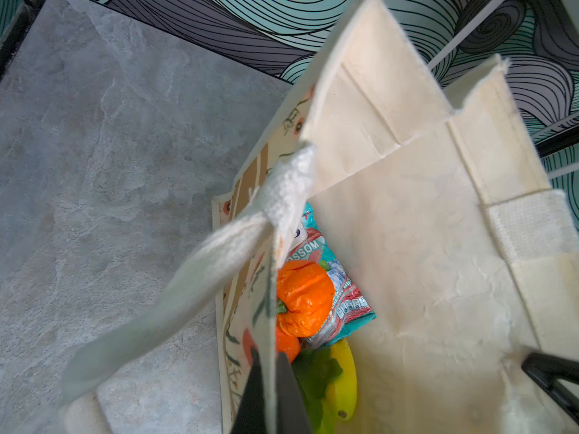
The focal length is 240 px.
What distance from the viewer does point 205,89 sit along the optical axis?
44.0 cm

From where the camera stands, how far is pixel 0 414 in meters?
0.21

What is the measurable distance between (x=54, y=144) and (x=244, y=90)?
32.0 centimetres

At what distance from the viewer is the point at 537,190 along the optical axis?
6.51 inches

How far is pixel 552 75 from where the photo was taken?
0.58 m

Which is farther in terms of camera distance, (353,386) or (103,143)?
(103,143)

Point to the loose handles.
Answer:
(188, 286)

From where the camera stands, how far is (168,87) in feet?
1.34

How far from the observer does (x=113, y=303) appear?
282mm

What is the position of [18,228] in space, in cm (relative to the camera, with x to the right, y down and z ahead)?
(-32.4, 1.2, 26.1)

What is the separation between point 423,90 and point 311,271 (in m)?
0.16

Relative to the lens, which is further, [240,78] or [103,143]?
[240,78]

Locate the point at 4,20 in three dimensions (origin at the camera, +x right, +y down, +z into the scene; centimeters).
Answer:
(-44.3, -28.6, 34.4)

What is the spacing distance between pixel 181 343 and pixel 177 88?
0.39 m

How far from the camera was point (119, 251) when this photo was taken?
0.987ft

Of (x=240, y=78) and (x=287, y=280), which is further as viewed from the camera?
(x=240, y=78)

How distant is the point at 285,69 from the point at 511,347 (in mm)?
553

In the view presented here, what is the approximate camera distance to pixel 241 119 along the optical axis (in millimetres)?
454
